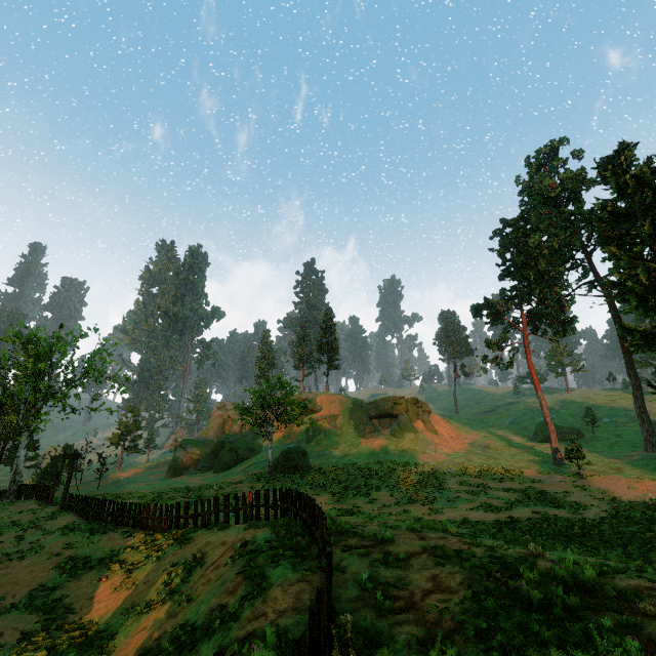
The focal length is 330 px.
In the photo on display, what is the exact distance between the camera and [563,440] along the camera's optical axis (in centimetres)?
4431

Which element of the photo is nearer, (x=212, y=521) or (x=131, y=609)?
(x=131, y=609)

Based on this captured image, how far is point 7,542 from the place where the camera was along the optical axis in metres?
18.6

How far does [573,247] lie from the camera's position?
38438mm

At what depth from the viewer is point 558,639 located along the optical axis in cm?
476

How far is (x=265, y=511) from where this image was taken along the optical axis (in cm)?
1455

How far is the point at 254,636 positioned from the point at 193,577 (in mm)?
6026

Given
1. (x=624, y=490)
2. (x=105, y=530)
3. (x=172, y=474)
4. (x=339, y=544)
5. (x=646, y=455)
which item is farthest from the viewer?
(x=172, y=474)

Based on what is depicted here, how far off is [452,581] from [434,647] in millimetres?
2421

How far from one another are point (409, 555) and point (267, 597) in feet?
12.1

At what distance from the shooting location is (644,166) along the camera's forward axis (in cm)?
3191

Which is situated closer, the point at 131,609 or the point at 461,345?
the point at 131,609

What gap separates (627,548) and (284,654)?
1487 centimetres

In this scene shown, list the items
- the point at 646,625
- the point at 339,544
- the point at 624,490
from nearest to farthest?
the point at 646,625 < the point at 339,544 < the point at 624,490

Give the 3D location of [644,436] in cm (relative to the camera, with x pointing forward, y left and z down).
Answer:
(3619, -3489, 1193)

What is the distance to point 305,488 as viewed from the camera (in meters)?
29.7

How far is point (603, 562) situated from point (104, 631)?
15.3m

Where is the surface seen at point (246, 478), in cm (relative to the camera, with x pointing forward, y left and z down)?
(3425, 851, 1568)

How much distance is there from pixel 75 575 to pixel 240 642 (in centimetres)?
1321

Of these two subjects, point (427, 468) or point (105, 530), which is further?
point (427, 468)

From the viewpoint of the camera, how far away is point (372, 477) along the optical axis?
31.8m

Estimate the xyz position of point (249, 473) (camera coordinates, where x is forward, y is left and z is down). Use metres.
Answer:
(36.91, 8.82, 16.32)

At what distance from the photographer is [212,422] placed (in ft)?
199
